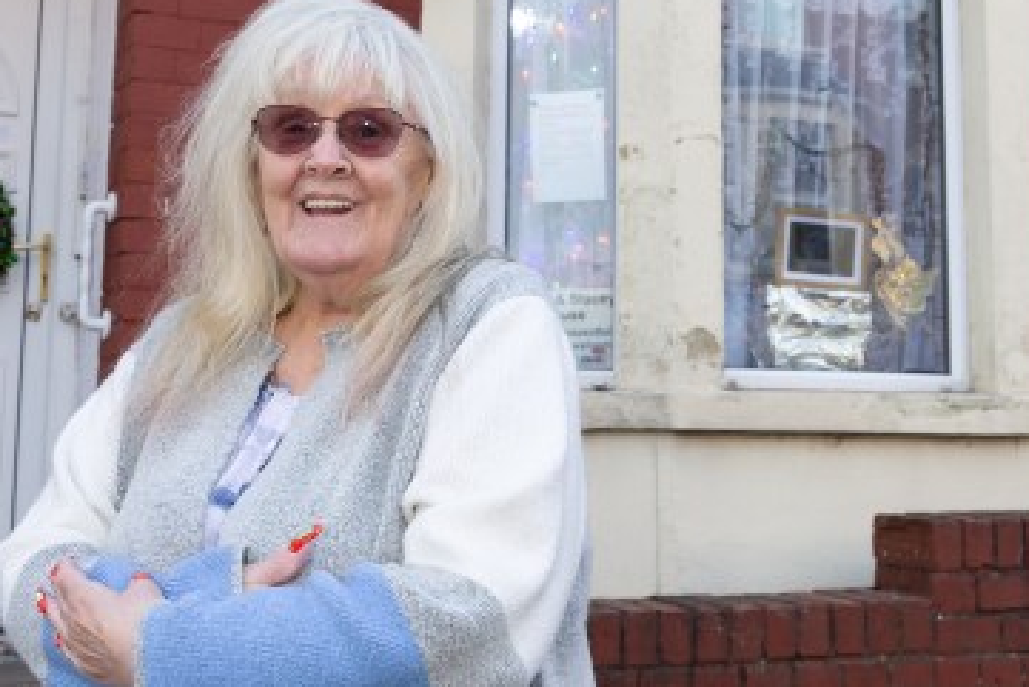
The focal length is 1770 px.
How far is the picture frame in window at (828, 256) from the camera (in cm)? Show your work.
Edges: (777, 252), (867, 252)
True size ≈ 27.1 cm
Size in pixels = 867 − 777 = 90 px
Distance = focal length × true size / size in pixels = 1770 × 27.1 / 90 = 533.0 cm
